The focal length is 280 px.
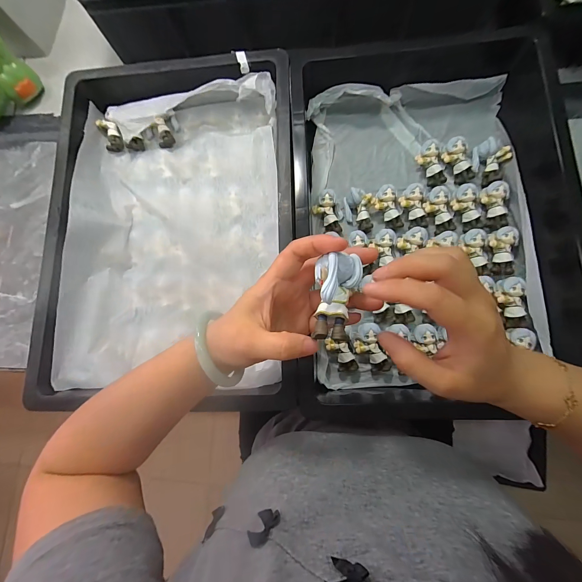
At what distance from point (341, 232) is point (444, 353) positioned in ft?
0.813

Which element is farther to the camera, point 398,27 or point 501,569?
point 398,27

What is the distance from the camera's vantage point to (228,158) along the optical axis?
408 millimetres

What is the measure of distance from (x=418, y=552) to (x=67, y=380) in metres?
0.396

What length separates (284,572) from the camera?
173 mm

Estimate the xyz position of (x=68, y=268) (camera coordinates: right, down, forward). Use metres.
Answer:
(-0.281, -0.029, 0.358)

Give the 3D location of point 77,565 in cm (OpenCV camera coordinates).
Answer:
(-13.8, 17.7, 18.3)

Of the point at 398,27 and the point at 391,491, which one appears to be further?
the point at 398,27

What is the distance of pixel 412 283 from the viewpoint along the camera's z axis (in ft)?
0.539

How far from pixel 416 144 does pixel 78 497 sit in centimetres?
56.3

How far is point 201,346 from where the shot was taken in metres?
0.222

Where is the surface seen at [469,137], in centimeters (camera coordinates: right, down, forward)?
(25.5, -22.0, 40.6)

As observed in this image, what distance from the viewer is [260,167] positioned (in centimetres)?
39.9

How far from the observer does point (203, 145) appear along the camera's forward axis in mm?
418

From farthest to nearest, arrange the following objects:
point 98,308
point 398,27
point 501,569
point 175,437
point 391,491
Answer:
1. point 175,437
2. point 398,27
3. point 98,308
4. point 391,491
5. point 501,569

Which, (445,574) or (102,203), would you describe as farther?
(102,203)

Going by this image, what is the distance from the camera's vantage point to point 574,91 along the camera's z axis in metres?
0.416

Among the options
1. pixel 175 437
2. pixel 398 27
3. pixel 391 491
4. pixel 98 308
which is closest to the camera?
pixel 391 491

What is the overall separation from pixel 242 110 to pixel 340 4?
201 millimetres

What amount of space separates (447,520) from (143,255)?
43.7 cm

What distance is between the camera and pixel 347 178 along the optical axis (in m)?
0.420

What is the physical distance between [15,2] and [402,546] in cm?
87.1

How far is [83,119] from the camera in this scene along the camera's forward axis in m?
0.396
